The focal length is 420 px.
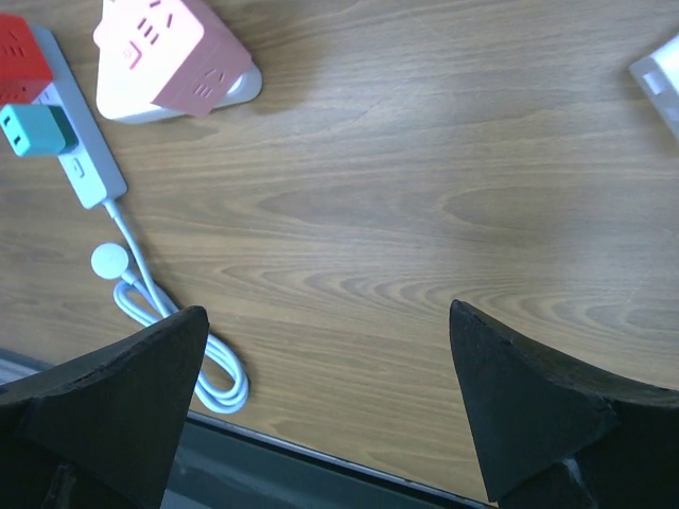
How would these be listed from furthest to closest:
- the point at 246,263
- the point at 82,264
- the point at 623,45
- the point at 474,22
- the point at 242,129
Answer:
the point at 82,264 → the point at 246,263 → the point at 242,129 → the point at 474,22 → the point at 623,45

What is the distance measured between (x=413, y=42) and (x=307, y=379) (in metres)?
0.295

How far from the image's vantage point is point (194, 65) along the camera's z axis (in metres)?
0.251

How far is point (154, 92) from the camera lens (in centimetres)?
25.1

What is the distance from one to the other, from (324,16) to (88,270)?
39.8 cm

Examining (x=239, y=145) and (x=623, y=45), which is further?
(x=239, y=145)

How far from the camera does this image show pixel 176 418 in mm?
121

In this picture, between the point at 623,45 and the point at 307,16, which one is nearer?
the point at 623,45

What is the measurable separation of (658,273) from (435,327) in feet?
0.482

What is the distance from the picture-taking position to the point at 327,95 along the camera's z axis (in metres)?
0.306

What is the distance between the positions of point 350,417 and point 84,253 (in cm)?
35.9

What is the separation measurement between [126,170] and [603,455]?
451 mm

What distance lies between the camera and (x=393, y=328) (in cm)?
34.1

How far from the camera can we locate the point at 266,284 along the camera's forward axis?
384 mm

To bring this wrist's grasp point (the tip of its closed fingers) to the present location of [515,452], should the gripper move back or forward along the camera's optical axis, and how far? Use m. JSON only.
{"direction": "back", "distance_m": 0.057}

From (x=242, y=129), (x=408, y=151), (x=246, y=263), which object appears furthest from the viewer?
(x=246, y=263)

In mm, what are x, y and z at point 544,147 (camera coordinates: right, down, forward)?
(125, -68, 257)

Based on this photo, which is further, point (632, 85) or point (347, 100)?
point (347, 100)

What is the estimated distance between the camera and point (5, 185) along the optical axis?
0.512m

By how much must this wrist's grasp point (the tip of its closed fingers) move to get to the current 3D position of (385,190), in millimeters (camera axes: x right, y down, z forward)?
(38, -69, 159)

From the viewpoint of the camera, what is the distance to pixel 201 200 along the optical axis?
38.6cm

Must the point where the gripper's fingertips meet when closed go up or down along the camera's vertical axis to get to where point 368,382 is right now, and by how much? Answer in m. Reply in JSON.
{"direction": "down", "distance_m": 0.090}

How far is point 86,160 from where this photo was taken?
0.396 meters

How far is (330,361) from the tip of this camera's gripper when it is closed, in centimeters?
24.1

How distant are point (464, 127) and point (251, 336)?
27.2cm

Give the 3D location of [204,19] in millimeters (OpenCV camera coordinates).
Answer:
(-81, -141, 246)

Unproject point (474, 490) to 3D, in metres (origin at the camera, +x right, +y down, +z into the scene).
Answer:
(0.114, 0.200, 0.355)
